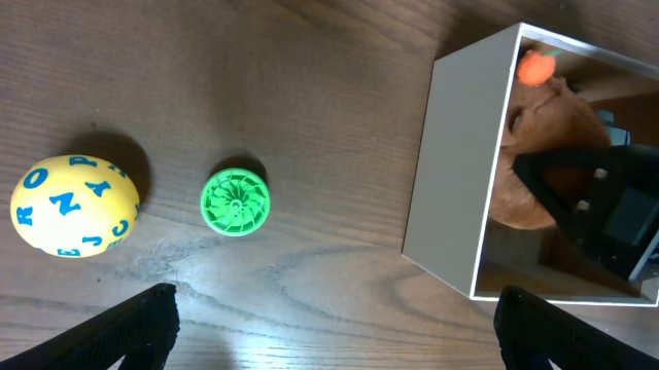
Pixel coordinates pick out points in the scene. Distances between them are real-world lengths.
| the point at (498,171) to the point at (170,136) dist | 26.1 cm |
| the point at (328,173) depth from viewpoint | 29.4 cm |
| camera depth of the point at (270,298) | 29.1 cm |
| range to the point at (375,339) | 32.3 cm |
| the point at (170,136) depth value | 25.7 cm |
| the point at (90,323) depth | 6.9 cm |
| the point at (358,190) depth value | 30.4 cm |
